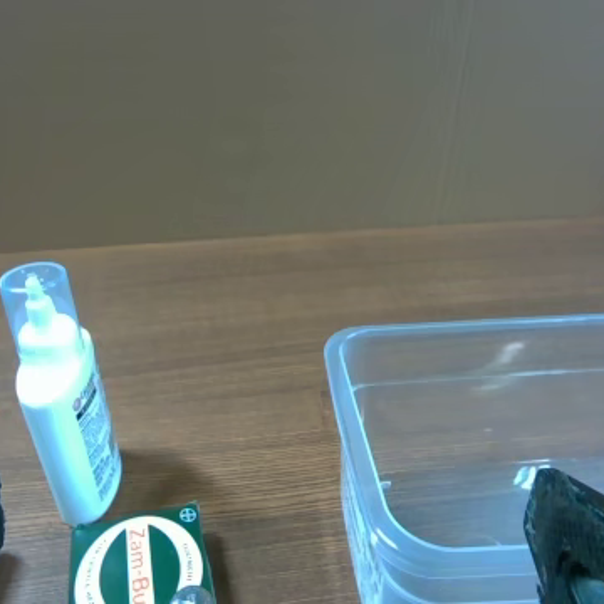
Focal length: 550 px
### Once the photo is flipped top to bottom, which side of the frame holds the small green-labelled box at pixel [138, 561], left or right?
Left

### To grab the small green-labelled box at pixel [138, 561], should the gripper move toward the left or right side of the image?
Left

